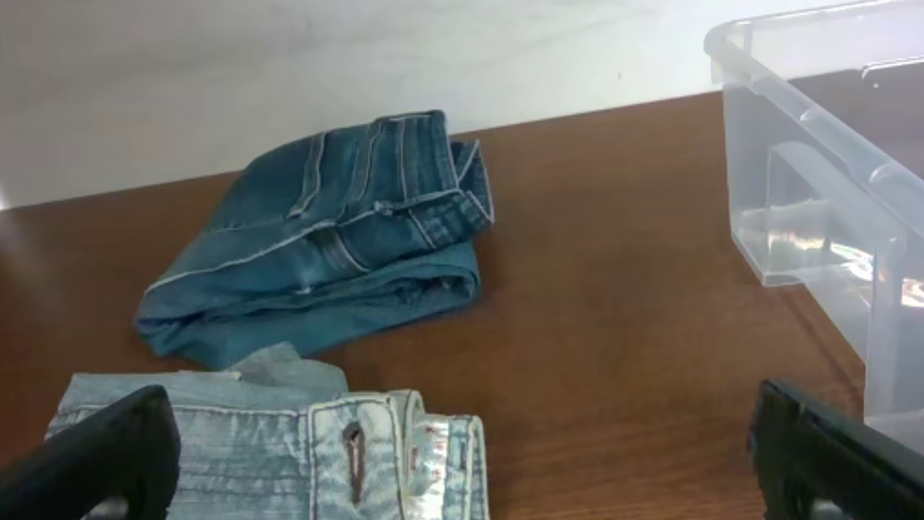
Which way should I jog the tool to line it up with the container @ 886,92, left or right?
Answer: right
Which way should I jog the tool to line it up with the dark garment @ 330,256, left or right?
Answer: left
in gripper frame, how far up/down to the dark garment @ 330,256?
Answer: down by 0.117 m
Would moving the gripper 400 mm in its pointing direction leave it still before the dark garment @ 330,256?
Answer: no
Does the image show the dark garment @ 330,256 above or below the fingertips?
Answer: above
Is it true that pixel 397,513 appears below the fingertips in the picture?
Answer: yes
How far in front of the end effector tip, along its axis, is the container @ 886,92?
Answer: about 0.288 m
